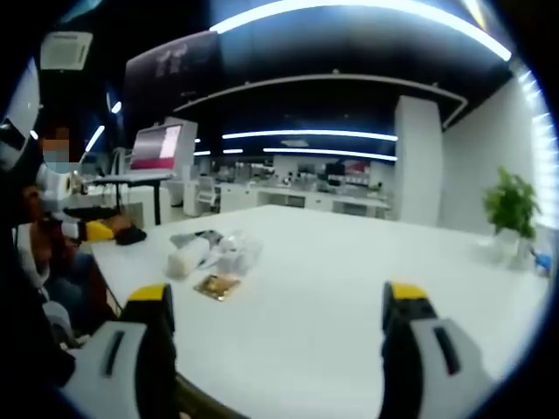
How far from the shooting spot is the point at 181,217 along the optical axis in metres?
3.370

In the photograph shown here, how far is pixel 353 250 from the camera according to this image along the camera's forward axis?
49.9cm

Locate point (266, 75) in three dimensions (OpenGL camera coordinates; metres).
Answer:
(-0.182, 2.168, -2.454)

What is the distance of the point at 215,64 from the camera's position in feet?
7.014

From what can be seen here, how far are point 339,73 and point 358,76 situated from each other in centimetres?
28.7

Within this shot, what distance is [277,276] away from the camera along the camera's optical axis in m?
0.336

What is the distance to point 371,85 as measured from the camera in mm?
2120

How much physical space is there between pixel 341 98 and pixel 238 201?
265.3cm

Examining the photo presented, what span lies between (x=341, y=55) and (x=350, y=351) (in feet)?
8.867

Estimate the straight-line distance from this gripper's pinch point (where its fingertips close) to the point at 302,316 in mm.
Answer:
138

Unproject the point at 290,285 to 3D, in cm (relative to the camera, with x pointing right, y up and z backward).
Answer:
(2.2, -14.1, -30.4)

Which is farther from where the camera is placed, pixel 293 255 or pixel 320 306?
pixel 293 255

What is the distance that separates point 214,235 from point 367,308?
0.456 m

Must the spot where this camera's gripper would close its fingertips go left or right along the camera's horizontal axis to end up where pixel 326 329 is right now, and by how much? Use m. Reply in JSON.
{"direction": "right", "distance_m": 0.052}

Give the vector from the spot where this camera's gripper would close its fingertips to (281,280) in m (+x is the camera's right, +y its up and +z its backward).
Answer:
(-0.004, -0.083, -0.194)

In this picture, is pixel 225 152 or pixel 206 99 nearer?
pixel 206 99

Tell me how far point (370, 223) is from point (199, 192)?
133.55 inches

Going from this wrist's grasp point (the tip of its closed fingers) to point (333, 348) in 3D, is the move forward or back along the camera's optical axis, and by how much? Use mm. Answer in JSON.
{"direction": "forward", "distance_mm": 30}

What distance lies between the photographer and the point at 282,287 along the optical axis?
29.8cm

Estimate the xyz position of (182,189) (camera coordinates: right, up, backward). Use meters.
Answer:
(-2.515, 0.446, -4.383)

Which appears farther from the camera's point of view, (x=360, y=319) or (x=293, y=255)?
(x=293, y=255)

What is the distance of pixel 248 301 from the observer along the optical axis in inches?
9.79

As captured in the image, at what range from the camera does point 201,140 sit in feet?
16.221

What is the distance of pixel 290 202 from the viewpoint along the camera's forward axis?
3.662 m

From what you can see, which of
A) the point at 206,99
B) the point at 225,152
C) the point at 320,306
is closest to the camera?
the point at 320,306

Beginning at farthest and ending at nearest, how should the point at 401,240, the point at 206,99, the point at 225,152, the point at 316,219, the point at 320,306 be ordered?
the point at 225,152, the point at 206,99, the point at 316,219, the point at 401,240, the point at 320,306

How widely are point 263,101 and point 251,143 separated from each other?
1839mm
